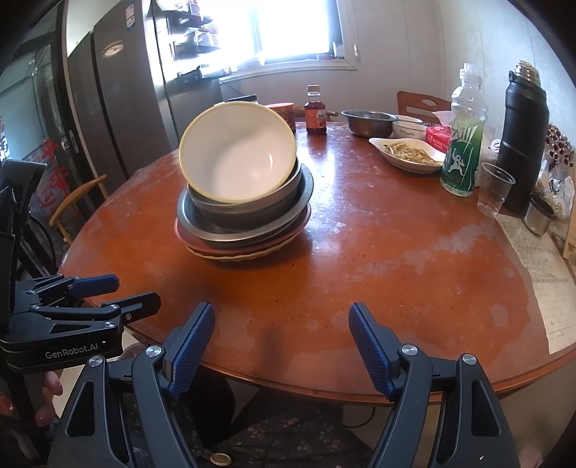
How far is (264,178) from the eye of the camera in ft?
0.675

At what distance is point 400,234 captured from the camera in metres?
0.240

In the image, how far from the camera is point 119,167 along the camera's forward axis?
1.112m

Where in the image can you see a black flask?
[523,140]

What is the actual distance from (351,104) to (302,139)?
982 mm

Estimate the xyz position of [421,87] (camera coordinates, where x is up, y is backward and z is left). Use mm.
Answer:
(1041, -971, -900)

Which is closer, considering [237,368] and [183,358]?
[183,358]

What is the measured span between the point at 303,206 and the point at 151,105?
1.119 meters

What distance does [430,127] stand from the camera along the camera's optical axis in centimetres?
39.8

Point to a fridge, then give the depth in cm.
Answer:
(119, 107), 80.7 cm

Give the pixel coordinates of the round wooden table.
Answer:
(396, 259)

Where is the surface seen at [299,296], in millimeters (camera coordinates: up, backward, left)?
(-43, -189, -13)

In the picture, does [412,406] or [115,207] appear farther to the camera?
[115,207]

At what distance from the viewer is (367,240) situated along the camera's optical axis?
236 millimetres

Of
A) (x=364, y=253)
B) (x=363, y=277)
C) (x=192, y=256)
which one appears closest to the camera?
(x=363, y=277)

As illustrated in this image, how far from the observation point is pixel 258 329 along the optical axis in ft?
0.550

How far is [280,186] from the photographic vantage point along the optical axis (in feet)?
0.652

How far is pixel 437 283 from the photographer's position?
0.176 metres

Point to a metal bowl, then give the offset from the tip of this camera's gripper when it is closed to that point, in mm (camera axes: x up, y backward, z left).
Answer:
(367, 122), offset (376, -383, -225)

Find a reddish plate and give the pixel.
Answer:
[248, 247]

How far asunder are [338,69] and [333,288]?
4.887ft

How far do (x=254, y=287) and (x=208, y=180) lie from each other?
0.107 meters

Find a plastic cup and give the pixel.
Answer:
(495, 189)
